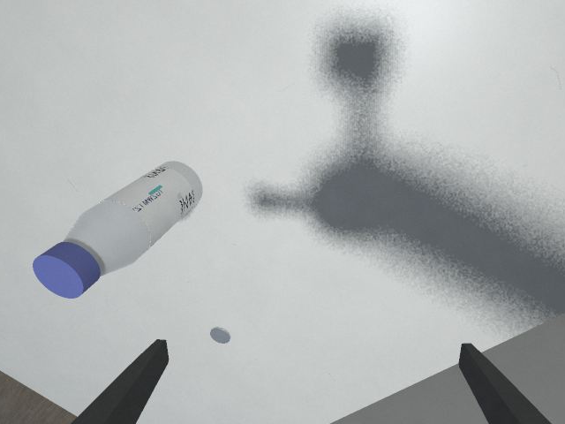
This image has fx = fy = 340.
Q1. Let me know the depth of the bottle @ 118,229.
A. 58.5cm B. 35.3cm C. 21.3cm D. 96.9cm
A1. C

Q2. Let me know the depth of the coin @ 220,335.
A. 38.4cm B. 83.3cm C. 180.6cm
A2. A

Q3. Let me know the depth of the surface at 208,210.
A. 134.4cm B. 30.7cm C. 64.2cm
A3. B

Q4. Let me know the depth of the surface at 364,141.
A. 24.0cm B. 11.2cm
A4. A

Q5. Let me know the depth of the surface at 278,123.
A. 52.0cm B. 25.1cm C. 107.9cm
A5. B

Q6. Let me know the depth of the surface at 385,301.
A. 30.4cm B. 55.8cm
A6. A

